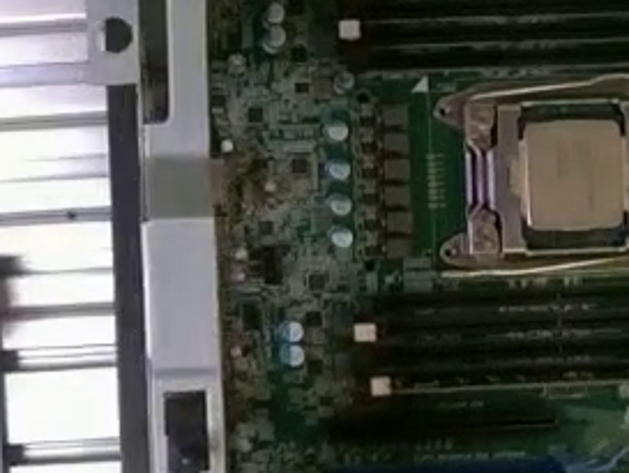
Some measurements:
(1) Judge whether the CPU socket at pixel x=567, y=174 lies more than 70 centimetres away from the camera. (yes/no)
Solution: No
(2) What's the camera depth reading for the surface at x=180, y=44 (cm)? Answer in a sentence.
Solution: From the lens, the surface at x=180, y=44 is about 22.5 centimetres away.
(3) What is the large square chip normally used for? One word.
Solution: Computing
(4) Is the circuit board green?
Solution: Yes, the circuit board is green.
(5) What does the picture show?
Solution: A green computer motherboard with a processor, long dark memory slots and small round capacitors, next to a grey metal frame.
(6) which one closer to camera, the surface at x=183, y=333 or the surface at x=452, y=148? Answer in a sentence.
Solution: Out of the surface at x=183, y=333 and the surface at x=452, y=148, closest to the camera is the surface at x=183, y=333.
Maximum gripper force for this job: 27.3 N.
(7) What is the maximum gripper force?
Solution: 27.3 N
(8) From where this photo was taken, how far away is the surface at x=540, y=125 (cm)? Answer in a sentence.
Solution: The camera sees the surface at x=540, y=125 at a depth of 37.5 centimetres.
